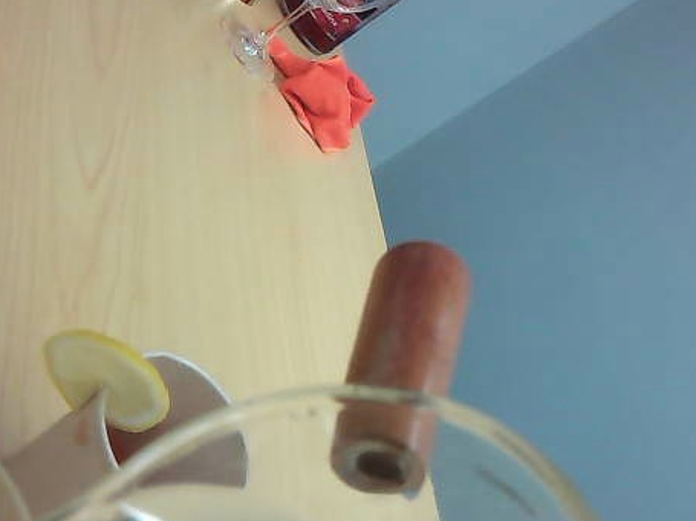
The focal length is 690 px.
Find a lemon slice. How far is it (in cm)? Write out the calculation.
Pixel: (89, 361)
Edges: (42, 351), (169, 406)
Size in the image = sqrt((169 - 42)^2 + (406 - 351)^2) = 138 px
Physical size ≈ 5.1 cm
Depth = focal length * physical size / size in the image = 690 * 5.1 / 138 = 25.5 cm
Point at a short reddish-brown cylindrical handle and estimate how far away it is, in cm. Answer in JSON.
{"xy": [412, 323], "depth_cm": 10.8}
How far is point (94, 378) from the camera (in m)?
0.263
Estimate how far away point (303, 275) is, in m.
0.627
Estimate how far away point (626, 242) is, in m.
1.829
